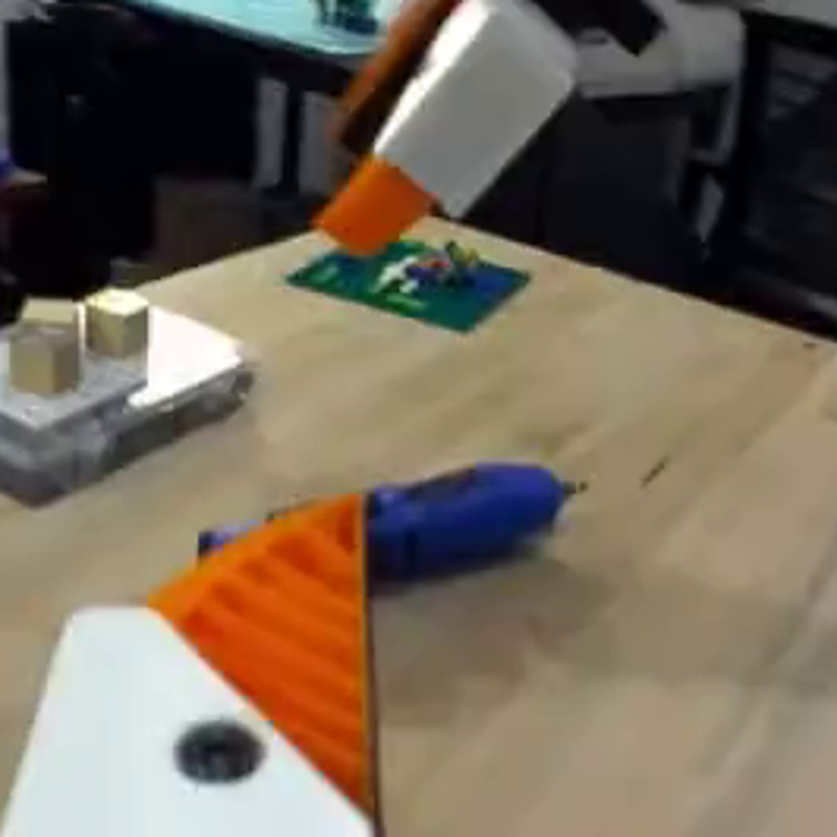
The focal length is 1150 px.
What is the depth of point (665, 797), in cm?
46.2
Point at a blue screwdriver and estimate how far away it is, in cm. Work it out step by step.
Pixel: (454, 520)
Endpoints: (461, 468), (483, 564)
Size in the image = √((483 − 461)² + (564 − 468)²) = 98 px
True size ≈ 5.0 cm
Distance = focal length × true size ÷ size in the image = 1150 × 5.0 ÷ 98 = 58.7 cm
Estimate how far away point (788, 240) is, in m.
1.722
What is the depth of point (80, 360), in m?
0.640
